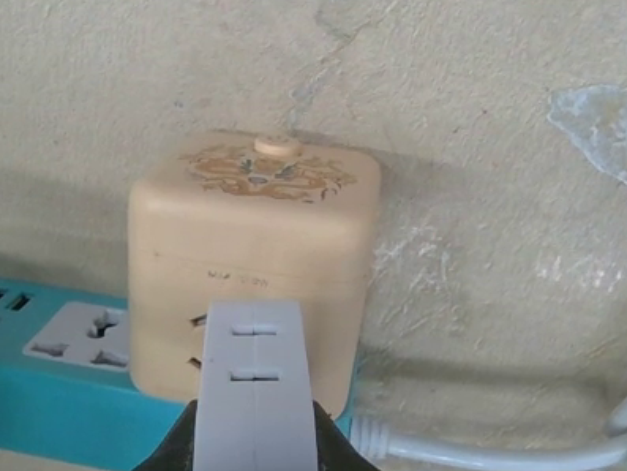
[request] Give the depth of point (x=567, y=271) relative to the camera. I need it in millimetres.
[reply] around 204 millimetres
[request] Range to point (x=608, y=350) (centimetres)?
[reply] around 21.2 centimetres
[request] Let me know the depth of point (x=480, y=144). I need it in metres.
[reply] around 0.194 metres
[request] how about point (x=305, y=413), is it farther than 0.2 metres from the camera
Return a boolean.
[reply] false
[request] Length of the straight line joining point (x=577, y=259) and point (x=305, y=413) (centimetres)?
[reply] around 12.5 centimetres
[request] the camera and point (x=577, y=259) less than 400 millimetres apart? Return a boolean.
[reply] true
